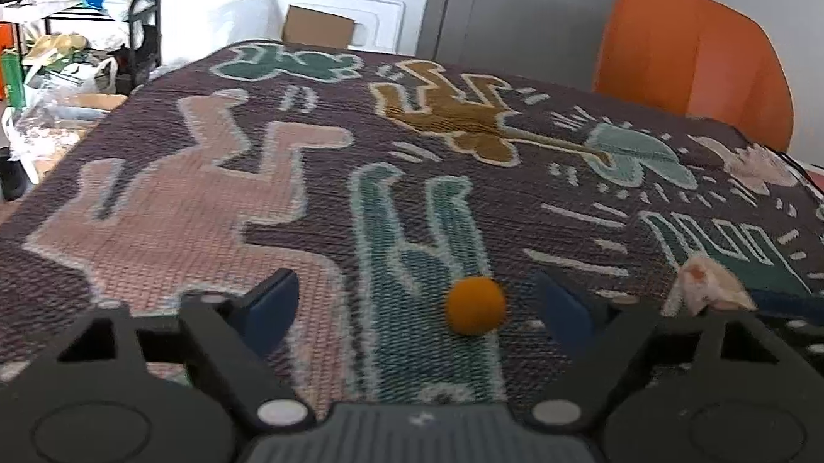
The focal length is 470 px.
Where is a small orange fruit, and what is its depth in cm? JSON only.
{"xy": [475, 305], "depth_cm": 18.2}
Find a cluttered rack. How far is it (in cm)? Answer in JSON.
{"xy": [93, 16], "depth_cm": 130.8}
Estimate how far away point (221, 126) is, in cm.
29.4
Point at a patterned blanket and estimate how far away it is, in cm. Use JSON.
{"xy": [313, 179], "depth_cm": 26.2}
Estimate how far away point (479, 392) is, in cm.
16.5
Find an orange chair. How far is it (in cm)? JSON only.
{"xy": [694, 60], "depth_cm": 74.9}
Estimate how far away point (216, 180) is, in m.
0.24
